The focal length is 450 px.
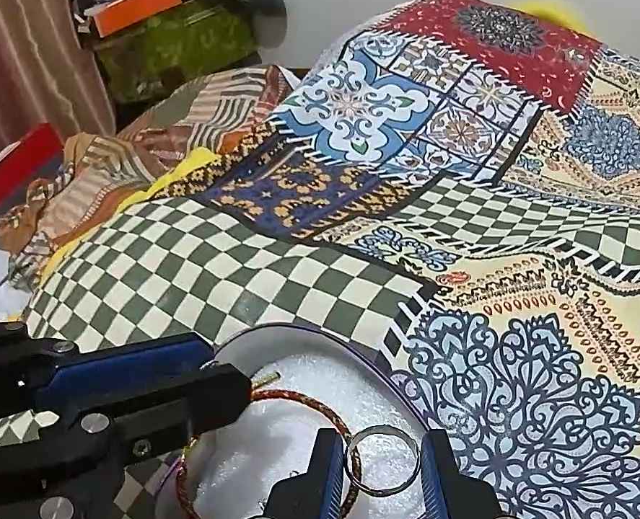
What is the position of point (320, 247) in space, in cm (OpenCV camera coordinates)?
(0.0, -0.6, 23.0)

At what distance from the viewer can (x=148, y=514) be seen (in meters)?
0.154

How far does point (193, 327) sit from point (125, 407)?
0.370 ft

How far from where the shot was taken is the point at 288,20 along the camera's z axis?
1.469 meters

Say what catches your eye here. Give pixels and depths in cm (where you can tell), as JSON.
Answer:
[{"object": "bedspread", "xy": [570, 305], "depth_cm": 18.2}, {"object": "plain silver hoop", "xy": [384, 460]}, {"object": "red-and-gold braided bangle", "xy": [317, 406]}]

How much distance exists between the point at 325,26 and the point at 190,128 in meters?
0.804

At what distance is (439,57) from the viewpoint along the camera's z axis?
419mm

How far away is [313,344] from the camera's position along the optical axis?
15.9cm

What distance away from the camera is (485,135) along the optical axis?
37.8 cm

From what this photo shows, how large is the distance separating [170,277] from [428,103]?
11.43 inches

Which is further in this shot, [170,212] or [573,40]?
[573,40]

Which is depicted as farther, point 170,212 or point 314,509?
point 170,212

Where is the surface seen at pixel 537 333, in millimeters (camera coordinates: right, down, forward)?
(92, 29, 171)

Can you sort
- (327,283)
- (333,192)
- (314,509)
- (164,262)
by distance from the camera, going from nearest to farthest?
(314,509), (327,283), (164,262), (333,192)

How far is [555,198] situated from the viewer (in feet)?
0.993

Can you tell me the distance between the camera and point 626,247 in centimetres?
20.3

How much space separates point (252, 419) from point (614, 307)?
172mm

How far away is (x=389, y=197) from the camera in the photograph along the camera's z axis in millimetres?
308
